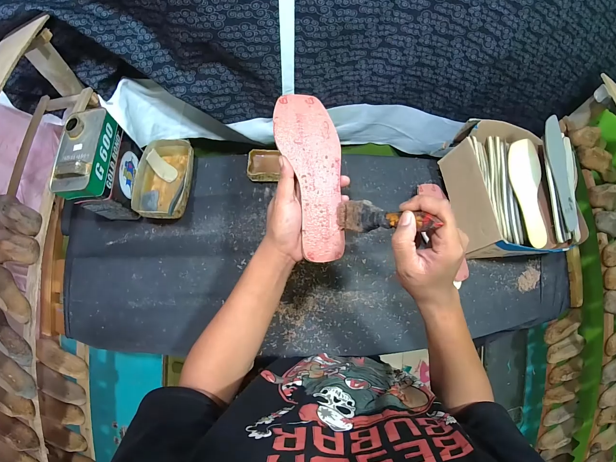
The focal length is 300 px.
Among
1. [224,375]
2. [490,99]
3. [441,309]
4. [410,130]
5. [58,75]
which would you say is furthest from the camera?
[410,130]

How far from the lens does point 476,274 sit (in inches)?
25.82

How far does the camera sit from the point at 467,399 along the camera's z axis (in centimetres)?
32.2

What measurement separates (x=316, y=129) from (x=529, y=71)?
68.4 cm

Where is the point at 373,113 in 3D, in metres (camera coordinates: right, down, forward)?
(0.210, -0.370, 0.868)

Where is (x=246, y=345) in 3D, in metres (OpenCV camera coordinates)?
(-0.083, 0.156, 0.375)

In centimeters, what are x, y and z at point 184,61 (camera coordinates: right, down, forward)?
(-27.3, -39.5, 55.6)

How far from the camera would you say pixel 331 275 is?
2.066 ft

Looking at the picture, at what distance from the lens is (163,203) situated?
634 mm

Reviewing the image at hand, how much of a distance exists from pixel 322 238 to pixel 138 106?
659 millimetres

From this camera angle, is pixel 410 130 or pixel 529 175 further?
pixel 410 130

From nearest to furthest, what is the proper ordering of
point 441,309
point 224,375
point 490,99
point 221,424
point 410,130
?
1. point 221,424
2. point 441,309
3. point 224,375
4. point 490,99
5. point 410,130

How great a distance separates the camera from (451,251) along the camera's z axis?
26.2 cm

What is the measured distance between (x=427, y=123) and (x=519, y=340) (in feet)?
2.93

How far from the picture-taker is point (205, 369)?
1.166 feet

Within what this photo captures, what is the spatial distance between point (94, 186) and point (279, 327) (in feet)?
1.51

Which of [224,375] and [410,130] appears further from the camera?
[410,130]

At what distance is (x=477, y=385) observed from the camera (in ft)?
1.05

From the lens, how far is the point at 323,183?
400 mm

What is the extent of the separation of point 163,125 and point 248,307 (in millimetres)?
679

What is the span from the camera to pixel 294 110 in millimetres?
396

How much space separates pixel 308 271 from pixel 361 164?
0.29 m
